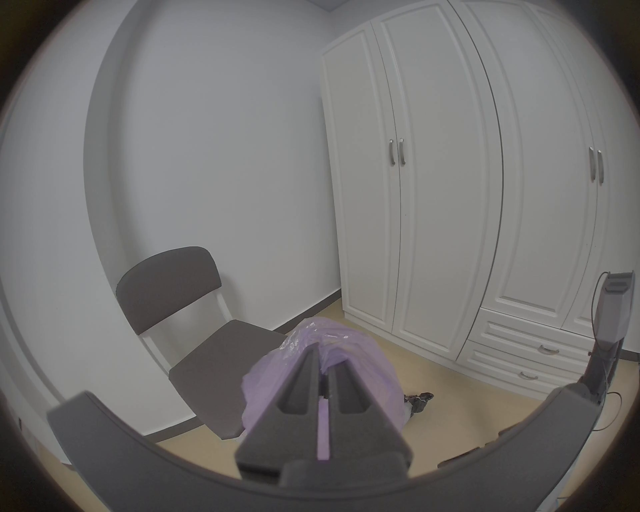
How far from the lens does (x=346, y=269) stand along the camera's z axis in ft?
3.556

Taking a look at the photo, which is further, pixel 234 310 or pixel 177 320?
pixel 234 310

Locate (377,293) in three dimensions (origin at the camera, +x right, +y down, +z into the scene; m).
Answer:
(0.332, 0.207, 0.951)

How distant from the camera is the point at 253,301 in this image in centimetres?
97.6

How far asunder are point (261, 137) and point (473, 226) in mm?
1085

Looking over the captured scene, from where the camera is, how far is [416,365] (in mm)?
791

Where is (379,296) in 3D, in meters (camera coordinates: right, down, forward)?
(0.346, 0.224, 0.943)

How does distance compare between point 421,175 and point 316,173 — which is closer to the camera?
point 421,175

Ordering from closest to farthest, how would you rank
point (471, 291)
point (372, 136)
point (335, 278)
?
point (471, 291)
point (372, 136)
point (335, 278)

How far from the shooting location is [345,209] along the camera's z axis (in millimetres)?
936

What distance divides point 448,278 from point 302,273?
34.50 inches

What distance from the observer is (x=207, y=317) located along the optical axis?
0.791 m

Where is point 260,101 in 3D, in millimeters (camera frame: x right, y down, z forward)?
(-332, -878, 739)

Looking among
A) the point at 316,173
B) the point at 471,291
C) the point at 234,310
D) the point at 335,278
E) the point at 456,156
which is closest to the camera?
the point at 456,156

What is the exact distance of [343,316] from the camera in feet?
4.268

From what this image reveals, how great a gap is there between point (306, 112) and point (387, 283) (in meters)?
1.209

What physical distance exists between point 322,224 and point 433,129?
0.898 m

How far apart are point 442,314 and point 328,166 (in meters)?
1.156

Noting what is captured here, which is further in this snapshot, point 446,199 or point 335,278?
point 335,278

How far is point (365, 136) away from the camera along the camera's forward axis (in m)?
0.692

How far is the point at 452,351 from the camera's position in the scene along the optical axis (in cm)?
67.0

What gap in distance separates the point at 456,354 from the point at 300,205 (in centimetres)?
123.9

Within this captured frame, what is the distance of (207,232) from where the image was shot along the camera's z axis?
0.740 m
